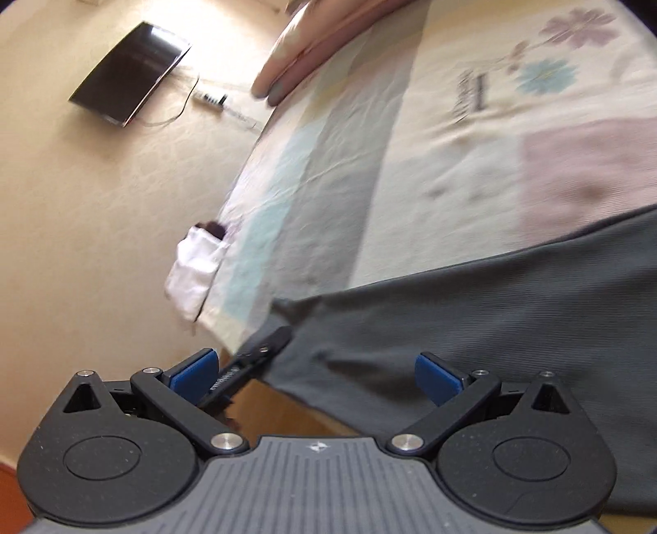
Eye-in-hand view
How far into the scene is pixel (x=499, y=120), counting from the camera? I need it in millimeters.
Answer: About 222 millimeters
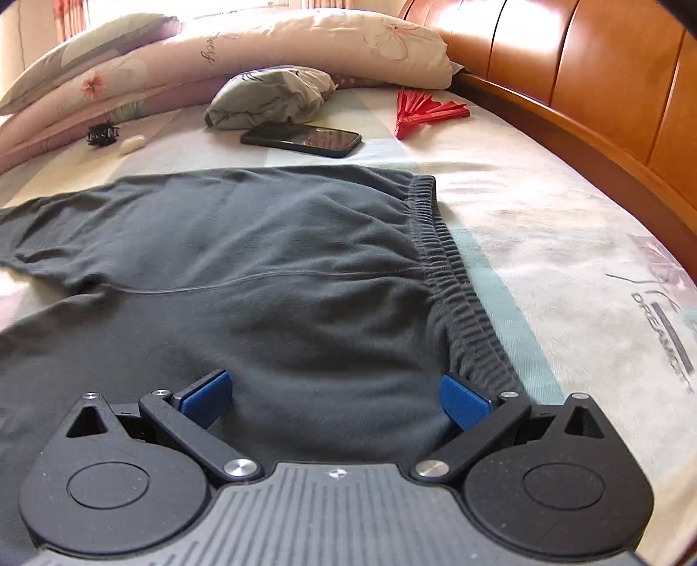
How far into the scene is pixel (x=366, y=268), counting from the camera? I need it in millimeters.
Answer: About 200 millimeters
